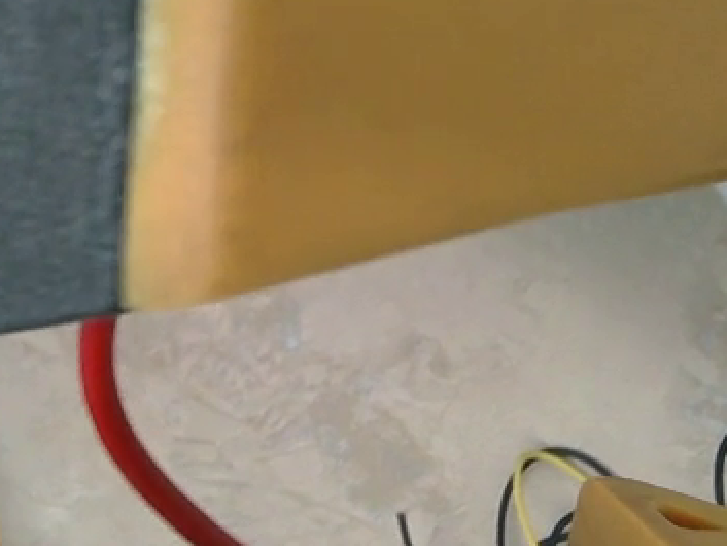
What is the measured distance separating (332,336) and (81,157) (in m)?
0.393

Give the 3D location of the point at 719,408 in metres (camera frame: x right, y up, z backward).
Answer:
(0.147, -0.056, -0.356)

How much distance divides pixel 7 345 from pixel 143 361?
0.356 ft

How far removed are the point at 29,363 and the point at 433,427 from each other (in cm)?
25.7

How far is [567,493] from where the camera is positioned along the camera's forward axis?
1.181 feet

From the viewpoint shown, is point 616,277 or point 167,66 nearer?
point 167,66

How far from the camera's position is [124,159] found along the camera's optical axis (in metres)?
0.036

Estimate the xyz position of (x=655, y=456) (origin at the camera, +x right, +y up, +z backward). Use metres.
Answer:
(0.120, -0.076, -0.356)

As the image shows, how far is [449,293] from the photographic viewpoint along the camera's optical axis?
418mm

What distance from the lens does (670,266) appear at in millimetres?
389

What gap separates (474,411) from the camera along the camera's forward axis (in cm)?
38.8

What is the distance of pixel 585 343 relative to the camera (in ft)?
1.265

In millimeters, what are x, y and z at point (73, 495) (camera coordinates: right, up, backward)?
(-158, -121, -434)

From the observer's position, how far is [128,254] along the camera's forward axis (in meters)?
0.037

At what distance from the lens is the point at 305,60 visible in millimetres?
36

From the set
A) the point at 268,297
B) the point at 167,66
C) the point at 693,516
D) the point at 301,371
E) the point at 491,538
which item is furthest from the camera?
the point at 268,297

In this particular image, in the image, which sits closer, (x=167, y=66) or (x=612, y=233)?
(x=167, y=66)

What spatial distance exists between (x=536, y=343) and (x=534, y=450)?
0.051 metres

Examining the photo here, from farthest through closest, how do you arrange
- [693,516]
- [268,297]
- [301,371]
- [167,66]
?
1. [268,297]
2. [301,371]
3. [693,516]
4. [167,66]

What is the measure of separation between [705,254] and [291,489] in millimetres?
222

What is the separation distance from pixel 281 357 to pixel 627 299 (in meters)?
0.173

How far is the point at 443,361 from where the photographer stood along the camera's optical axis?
40.3 cm
